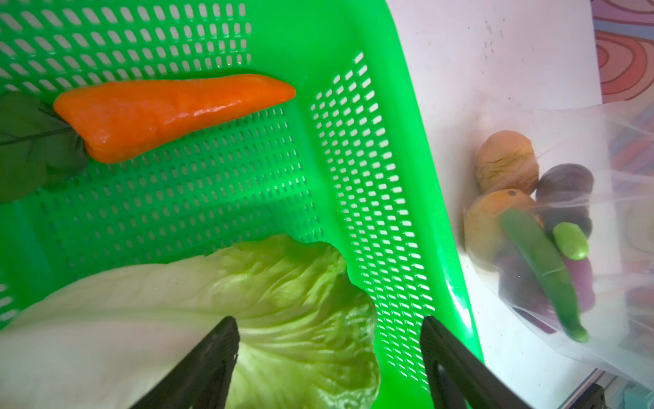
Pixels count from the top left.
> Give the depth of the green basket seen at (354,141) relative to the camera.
16 centimetres.
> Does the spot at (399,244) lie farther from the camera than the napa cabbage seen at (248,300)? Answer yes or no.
yes
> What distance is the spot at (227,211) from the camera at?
About 18 centimetres from the camera.
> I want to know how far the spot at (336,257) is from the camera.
Looks like 14 centimetres.
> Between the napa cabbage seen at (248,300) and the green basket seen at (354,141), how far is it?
approx 12 centimetres
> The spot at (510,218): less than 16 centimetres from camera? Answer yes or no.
no
